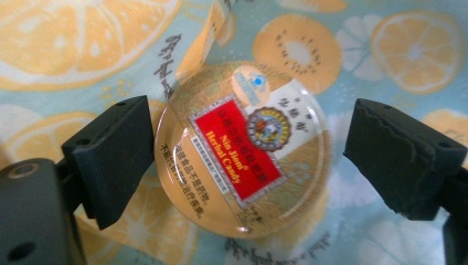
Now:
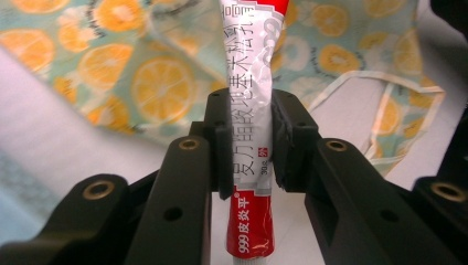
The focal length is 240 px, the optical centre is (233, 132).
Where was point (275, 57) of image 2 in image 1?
[309, 189]
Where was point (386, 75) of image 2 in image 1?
out of view
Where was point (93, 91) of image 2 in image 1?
out of view
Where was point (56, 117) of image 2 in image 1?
out of view
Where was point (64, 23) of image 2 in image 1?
out of view
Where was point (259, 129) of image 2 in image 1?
out of view
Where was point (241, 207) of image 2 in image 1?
moved
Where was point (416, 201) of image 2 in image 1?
on the gripper
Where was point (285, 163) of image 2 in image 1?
on the gripper
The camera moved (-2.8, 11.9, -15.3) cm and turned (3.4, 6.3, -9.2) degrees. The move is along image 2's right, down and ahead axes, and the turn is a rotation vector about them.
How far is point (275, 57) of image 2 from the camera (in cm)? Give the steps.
Match in image 1: (309, 189)
Lens distortion: small
With the camera's turn undone = (309, 189) rotated by (-3.4, -6.3, 9.2) degrees = (271, 212)
Disparity in y = 212 - 57 = 155 px
Pixels from centre = 212 - 132 = 80 px
Depth = (focal length * move down - pixels from centre * move ahead) / disparity = (240 * 11.9 - 80 * (-15.3)) / 155 = (2856 - (-1224)) / 155 = 4080 / 155 = 26.3 cm
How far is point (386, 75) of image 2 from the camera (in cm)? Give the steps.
Match in image 1: out of view, so can't triangulate
Depth ≈ 27.7 cm
